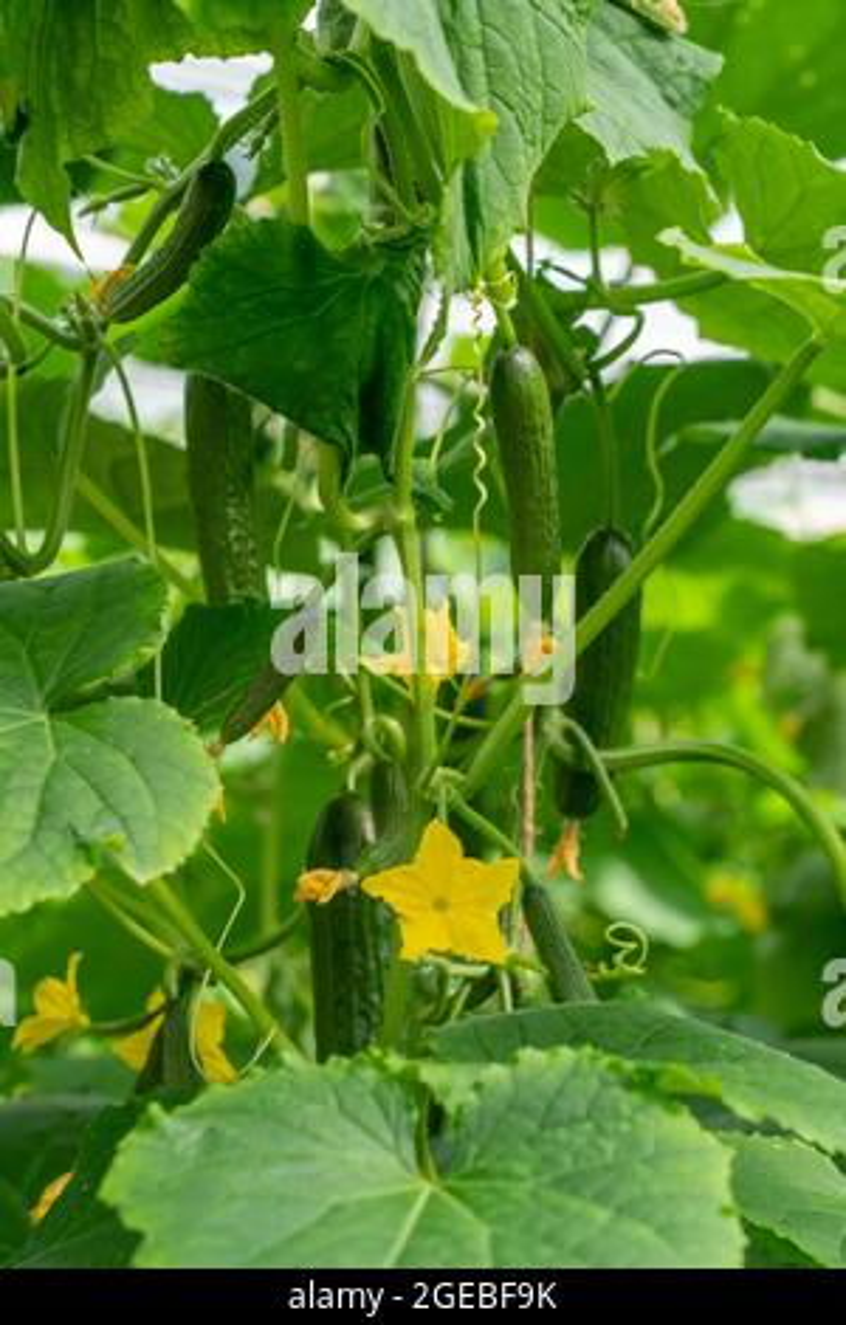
how far away is the yellow blossom at (x=446, y=897) from the camera in this shot
A. 0.96 m B. 1.50 m C. 2.34 m D. 3.66 m
=> B
how far away is the cucumber at (x=602, y=666) from the camera in this shot
A. 1.69 m B. 2.70 m C. 4.32 m D. 1.06 m
=> A
how far away is the green leaf at (x=393, y=1210) from the camera in this shot
A. 2.52 m B. 1.29 m
=> B
how far away is the plant stem at (x=650, y=551) from the camera in this shot
A. 1.61 m B. 2.36 m
=> A
how far away is point (x=542, y=1134) from the camera in this shot
A. 1.34 m B. 0.71 m
=> A
how far away is point (x=396, y=305) from the camera in this shot
A. 1.50 m B. 2.42 m C. 6.30 m D. 3.90 m
=> A
